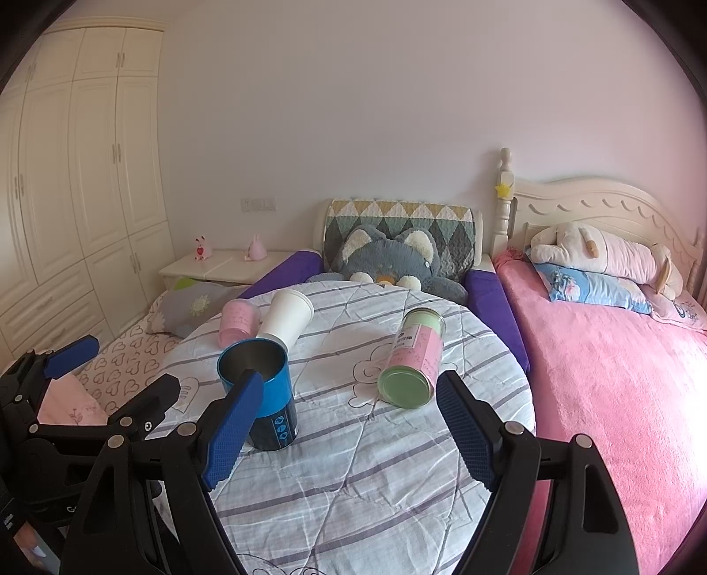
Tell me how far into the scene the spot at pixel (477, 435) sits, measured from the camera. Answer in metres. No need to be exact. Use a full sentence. The camera sees the spot at pixel (477, 435) at a depth of 0.07 m.
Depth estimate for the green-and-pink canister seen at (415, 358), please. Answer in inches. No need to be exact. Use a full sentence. The distance between the lens and the green-and-pink canister seen at (415, 358) is 11 in.
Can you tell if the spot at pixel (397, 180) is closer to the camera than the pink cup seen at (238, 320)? no
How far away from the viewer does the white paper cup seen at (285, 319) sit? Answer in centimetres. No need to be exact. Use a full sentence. In camera coordinates, the white paper cup seen at (285, 319) has a depth of 39 cm.
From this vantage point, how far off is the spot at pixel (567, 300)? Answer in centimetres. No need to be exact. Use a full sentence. The z-distance from the camera to the spot at pixel (567, 300) is 76 cm.
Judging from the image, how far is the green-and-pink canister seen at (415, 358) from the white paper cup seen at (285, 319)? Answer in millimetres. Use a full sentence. A straight line from the green-and-pink canister seen at (415, 358) to the white paper cup seen at (285, 319) would be 198 mm long.
